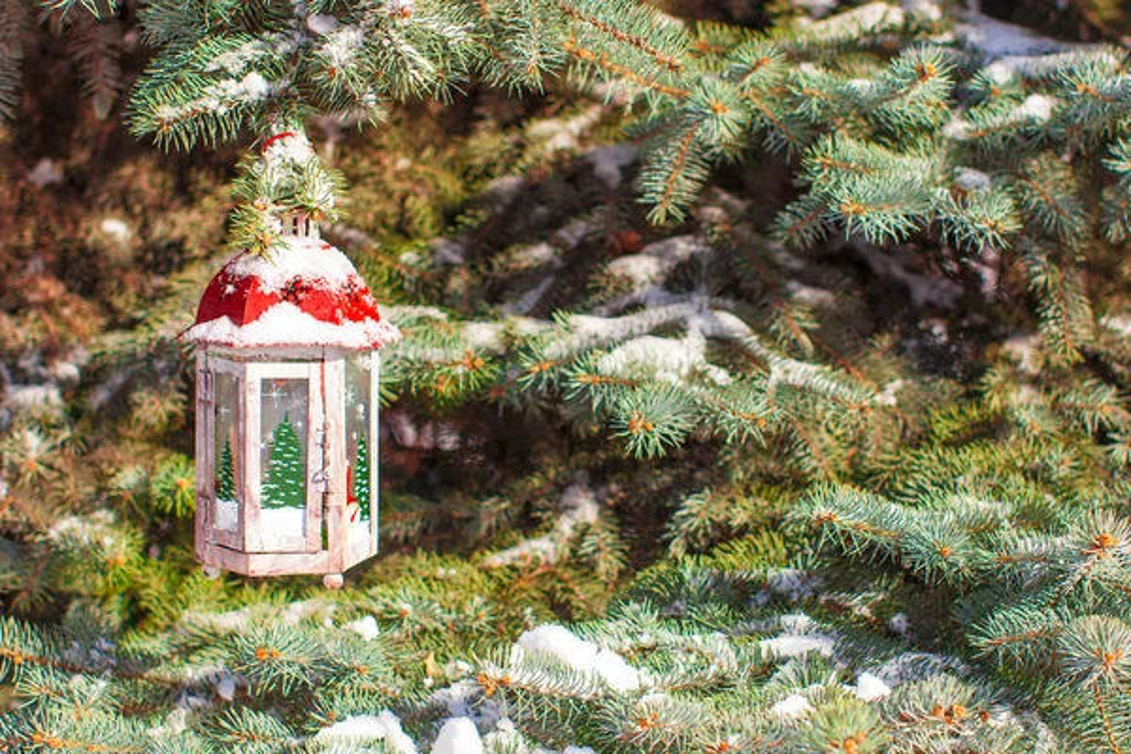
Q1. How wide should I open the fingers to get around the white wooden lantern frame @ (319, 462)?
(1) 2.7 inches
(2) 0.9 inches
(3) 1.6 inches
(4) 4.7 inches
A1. 4

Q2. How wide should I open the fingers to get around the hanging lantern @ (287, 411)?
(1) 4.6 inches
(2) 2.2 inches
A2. 1

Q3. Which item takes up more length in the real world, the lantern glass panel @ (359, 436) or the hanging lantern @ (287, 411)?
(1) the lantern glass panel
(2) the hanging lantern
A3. 2

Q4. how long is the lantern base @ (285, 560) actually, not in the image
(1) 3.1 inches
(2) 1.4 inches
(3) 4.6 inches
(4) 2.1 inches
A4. 3

